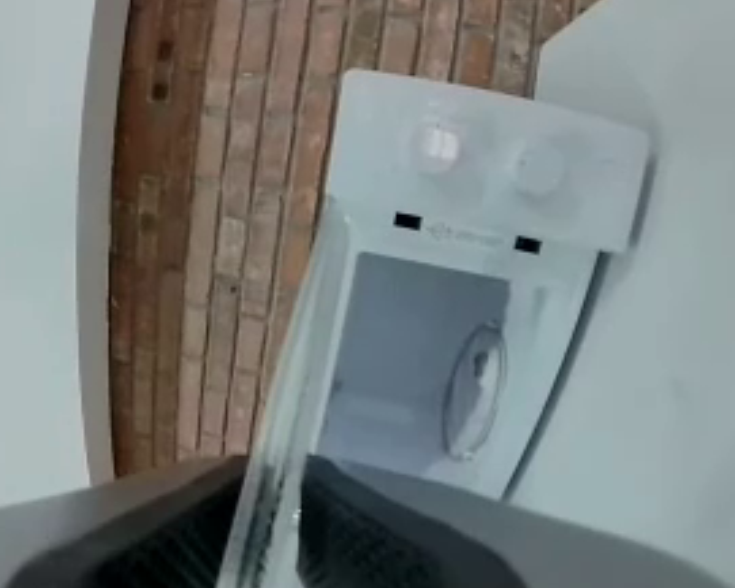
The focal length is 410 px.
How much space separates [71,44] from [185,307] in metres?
0.51

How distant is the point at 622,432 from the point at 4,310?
3.129 feet

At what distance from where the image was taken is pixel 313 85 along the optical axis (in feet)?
1.98

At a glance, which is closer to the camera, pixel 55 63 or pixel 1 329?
pixel 55 63

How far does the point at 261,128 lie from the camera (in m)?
0.63

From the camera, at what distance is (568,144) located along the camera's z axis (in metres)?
0.29

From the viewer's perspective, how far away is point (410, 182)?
0.982 feet

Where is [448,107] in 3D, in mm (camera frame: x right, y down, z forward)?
(63, -133, 283)

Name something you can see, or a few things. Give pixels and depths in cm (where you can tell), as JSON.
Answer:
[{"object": "plate", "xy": [283, 462]}, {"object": "microwave", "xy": [470, 334], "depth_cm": 60.2}]

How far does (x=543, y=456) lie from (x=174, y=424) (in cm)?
73.9

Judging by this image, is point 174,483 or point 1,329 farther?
point 1,329

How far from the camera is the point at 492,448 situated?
0.45 m

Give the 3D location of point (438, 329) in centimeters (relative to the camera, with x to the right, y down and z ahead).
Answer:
(10.5, 5.3, 62.4)

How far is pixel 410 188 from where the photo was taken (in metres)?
0.30

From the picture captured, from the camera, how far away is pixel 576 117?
287mm

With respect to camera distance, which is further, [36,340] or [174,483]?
[36,340]

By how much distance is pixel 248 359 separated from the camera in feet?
2.51

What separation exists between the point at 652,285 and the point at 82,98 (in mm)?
743
